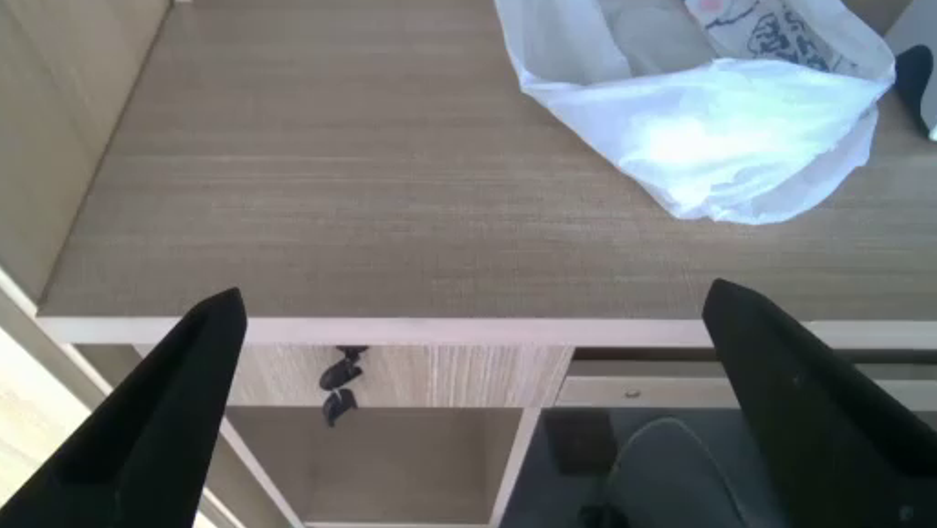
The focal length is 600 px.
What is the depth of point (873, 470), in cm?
7.9
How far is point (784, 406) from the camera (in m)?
0.097
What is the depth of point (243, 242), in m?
0.342
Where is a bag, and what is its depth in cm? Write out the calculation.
Location: (718, 84)
Opposite edges: (547, 107), (875, 107)
Size in the image = 875 − 547 = 328 px
Physical size ≈ 17.6 cm
Distance from the camera = focal length × physical size / size in the image = 600 × 17.6 / 328 = 32.2 cm
